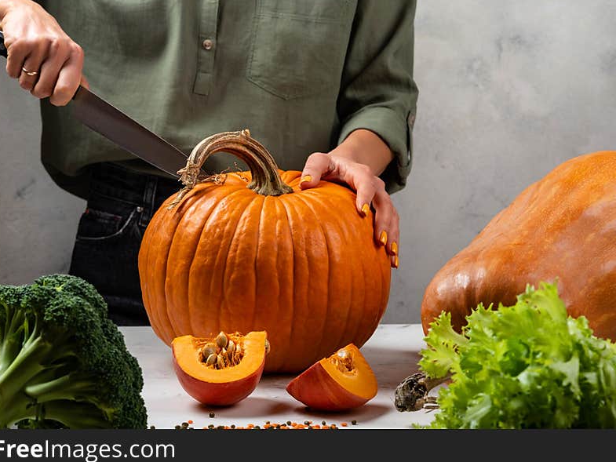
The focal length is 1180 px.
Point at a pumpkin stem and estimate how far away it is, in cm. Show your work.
Position in the image: (242, 151)
Edges: (188, 159), (276, 167)
Size in pixels = sqrt((276 - 188)^2 + (167 - 159)^2) = 88 px
True size: about 8.6 cm
Depth = focal length * true size / size in pixels = 1180 * 8.6 / 88 = 115.3 cm
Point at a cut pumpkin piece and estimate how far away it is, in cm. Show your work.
Position in the image: (220, 365)
Edges: (175, 372), (265, 359)
Size in pixels = sqrt((265 - 175)^2 + (372 - 359)^2) = 91 px
True size: about 7.7 cm
Depth = focal length * true size / size in pixels = 1180 * 7.7 / 91 = 99.8 cm
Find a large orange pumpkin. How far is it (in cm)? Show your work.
Position in the image: (264, 260)
Edges: (151, 222), (386, 300)
Size in pixels = sqrt((386 - 151)^2 + (300 - 222)^2) = 248 px
True size: about 23.6 cm
Depth = focal length * true size / size in pixels = 1180 * 23.6 / 248 = 112.3 cm
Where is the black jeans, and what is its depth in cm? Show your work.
Position in the image: (118, 235)
Edges: (111, 318), (124, 169)
Size in pixels = sqrt((124 - 111)^2 + (318 - 169)^2) = 150 px
True size: about 18.1 cm
Depth = focal length * true size / size in pixels = 1180 * 18.1 / 150 = 142.4 cm
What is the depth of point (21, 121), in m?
1.641
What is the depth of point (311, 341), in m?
1.121
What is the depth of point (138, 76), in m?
1.384
